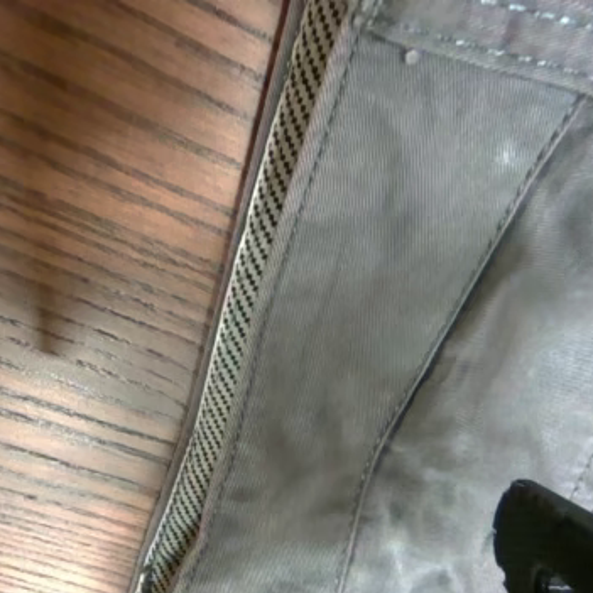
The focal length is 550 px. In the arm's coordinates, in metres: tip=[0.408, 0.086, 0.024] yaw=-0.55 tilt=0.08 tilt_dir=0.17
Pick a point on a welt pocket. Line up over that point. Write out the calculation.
Welt pocket: pixel (565, 44)
Spot straight below the gripper: (229, 391)
Error right in the image ≈ 0.063 m
Error up in the image ≈ 0.074 m
Image right, in the arm's axes = (cos(yaw), sin(yaw)) = (cos(-0.55), sin(-0.55)) = (0.853, -0.523)
Image up, in the arm's axes = (-sin(yaw), cos(yaw)) = (0.523, 0.853)
Move = error right × image right + error up × image up = 0.063 × (0.853, -0.523) + 0.074 × (0.523, 0.853) = (0.092, 0.030) m
Target = tip + move = (0.408, 0.086) + (0.092, 0.030) = (0.500, 0.116) m
Distance to move = √(0.092² + 0.030²) = 0.097 m
Lined up before moving (within 0.02 m)? 0.097 ≥ 0.02, so no
